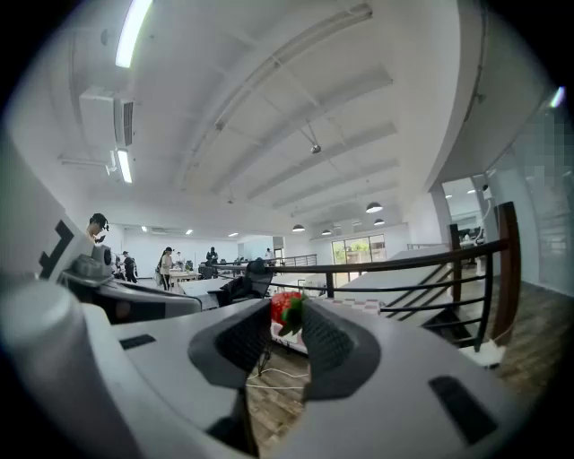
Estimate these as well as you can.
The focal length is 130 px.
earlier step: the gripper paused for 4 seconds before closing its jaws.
**Question:** Using depth, how far is the strawberry at [283, 308] from the surface at [274, 165]? Use meters.
**Answer:** 4.09 m.

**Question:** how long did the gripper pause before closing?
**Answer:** 4 seconds

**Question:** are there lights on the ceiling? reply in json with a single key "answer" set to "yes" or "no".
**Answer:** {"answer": "yes"}

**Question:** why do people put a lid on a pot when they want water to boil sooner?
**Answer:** the lid traps heat and steam, so the water warms up faster.

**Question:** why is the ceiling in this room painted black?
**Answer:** the ceiling isn't black, it's white.

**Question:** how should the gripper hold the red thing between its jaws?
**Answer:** gently, without squeezing hard

